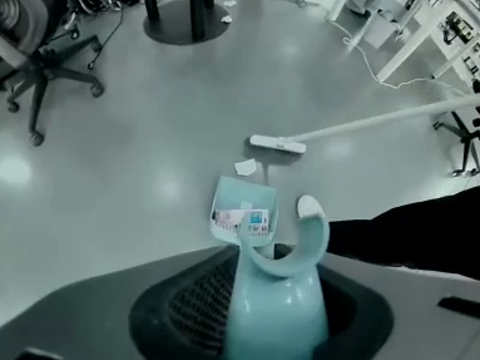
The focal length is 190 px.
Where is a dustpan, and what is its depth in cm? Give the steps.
Position in the image: (242, 211)
Edge pixels: (210, 206), (277, 219)
Span in the image = √((277 − 210)² + (219 − 206)²) = 68 px
Real span ≈ 26.5 cm
Distance from the camera = focal length × real span / span in the image = 190 × 26.5 / 68 = 74.0 cm
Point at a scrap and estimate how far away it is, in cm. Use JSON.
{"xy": [247, 168], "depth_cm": 79.3}
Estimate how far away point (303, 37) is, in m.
1.233
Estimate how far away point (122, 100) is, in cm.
78.7
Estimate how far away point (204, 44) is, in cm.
101.4
